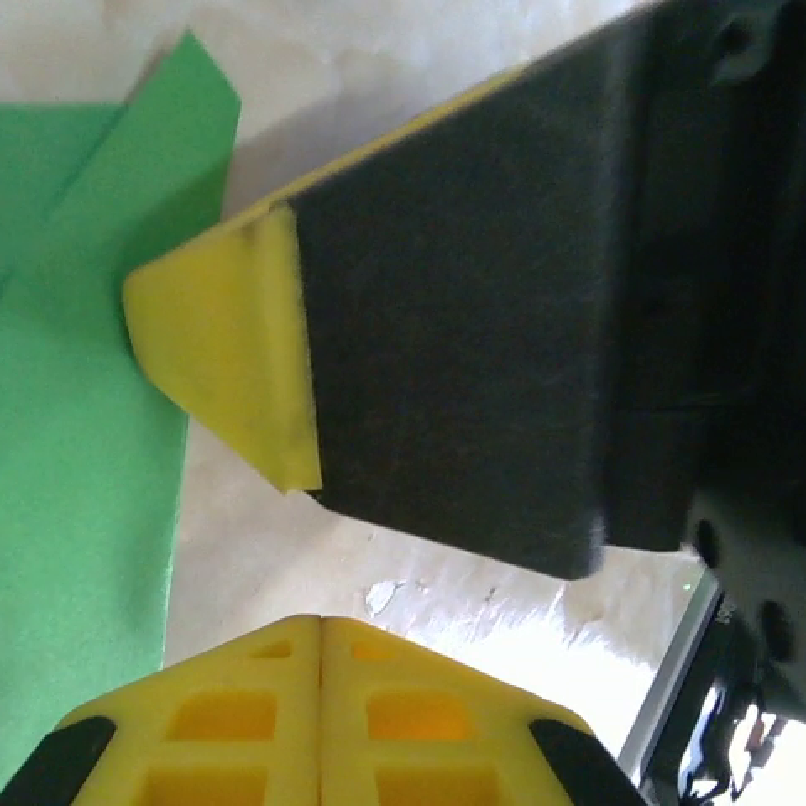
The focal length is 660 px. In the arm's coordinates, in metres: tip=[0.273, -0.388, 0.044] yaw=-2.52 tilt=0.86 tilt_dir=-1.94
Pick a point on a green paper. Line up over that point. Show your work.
Green paper: at (12, 596)
Where the gripper would land: (211, 603)
Offset right in the image: about -0.033 m
Offset up in the image: about 0.007 m
Image right, in the arm's axes = (cos(yaw), sin(yaw)) = (cos(-2.52), sin(-2.52)) = (-0.813, -0.582)
Image up, in the arm's axes = (-sin(yaw), cos(yaw)) = (0.582, -0.813)
Move = offset right * image right + offset up * image up = -0.033 * (-0.813, -0.582) + 0.007 * (0.582, -0.813) = (0.031, 0.014) m
New position = tip + move = (0.273, -0.388) + (0.031, 0.014) = (0.304, -0.374) m
Length of the move = sqrt(0.031^2 + 0.014^2) = 0.034 m
Lined up before moving (within 0.02 m)? 0.034 >= 0.02, so no
